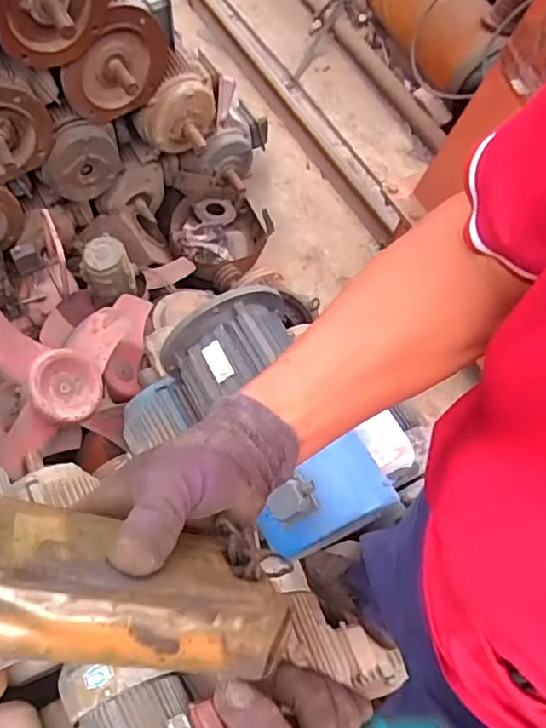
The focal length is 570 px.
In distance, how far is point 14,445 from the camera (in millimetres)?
1275

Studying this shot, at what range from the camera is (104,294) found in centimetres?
168.8

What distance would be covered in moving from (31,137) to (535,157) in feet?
5.48

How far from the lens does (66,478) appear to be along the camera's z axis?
1159mm

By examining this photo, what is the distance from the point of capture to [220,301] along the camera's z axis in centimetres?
111.3

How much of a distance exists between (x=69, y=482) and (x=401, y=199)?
131.1 cm

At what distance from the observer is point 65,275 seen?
1.81 metres

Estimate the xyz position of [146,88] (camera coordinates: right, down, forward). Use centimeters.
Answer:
(-40.3, -81.2, 176.6)

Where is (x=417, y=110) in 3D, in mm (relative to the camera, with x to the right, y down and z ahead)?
(531, -971, 2481)

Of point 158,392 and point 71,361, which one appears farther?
point 71,361

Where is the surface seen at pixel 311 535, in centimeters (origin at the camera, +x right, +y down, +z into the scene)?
(5.7, 30.0, 95.8)

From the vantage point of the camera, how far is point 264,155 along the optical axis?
7.537ft

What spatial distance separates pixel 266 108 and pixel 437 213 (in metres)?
2.07

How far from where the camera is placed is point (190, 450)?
1.040 ft

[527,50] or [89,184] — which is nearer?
[527,50]

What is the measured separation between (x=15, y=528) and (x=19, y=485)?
99.4 cm

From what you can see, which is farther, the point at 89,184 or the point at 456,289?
the point at 89,184

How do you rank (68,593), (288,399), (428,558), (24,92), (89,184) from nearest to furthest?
(68,593)
(288,399)
(428,558)
(24,92)
(89,184)

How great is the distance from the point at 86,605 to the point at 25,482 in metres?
1.00

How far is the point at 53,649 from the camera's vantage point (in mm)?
232

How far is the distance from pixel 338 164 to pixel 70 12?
3.927 ft

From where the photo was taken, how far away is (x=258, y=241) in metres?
2.05

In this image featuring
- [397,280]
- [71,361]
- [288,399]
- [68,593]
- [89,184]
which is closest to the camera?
[68,593]
